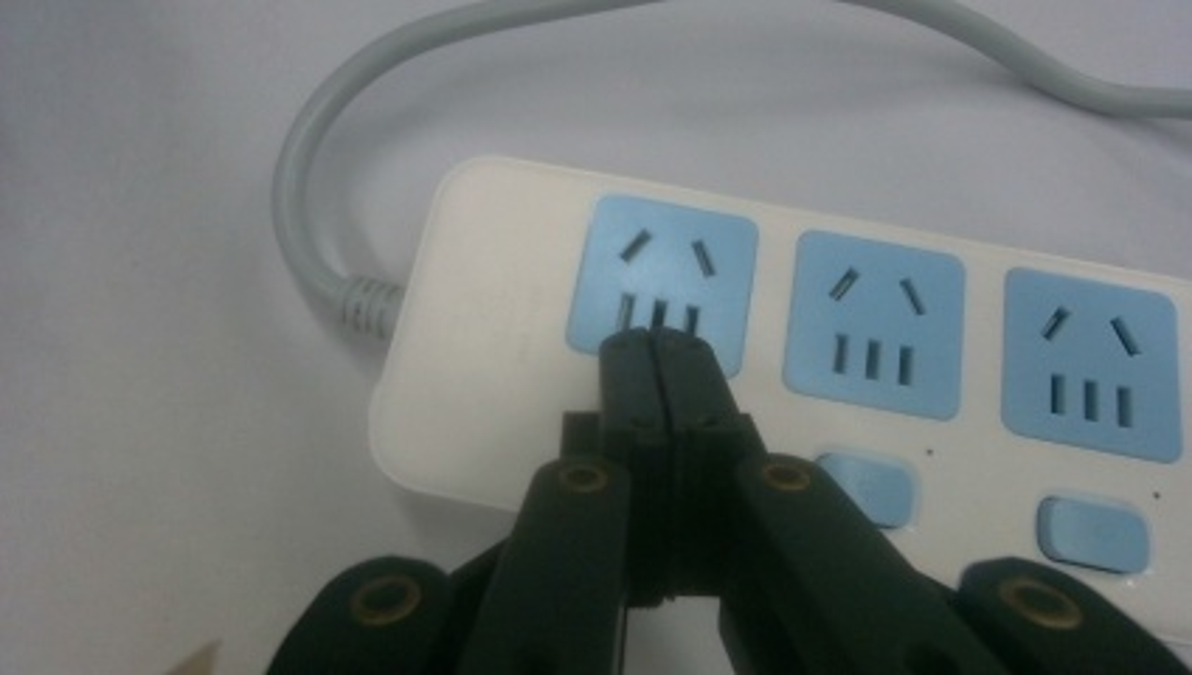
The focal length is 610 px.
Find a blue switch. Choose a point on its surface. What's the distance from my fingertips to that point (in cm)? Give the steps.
Where the fingertips would meet: at (643, 373), depth ≈ 11.2 cm
Blue switch: at (1095, 532), depth ≈ 11.0 cm
Forward = object depth - fingertip depth = 11.0 - 11.2 = -0.2 cm
Right of the fingertips ≈ 8.2 cm
Down from the fingertips ≈ 2.9 cm
Straight-line distance = √(forward² + right² + down²) = √((-0.2)² + 8.2² + 2.9²) = 8.7 cm
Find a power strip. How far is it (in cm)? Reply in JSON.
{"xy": [957, 367], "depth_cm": 11.9}
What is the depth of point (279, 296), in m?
0.15
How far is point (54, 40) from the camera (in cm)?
17.0
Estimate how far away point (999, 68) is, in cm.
17.3
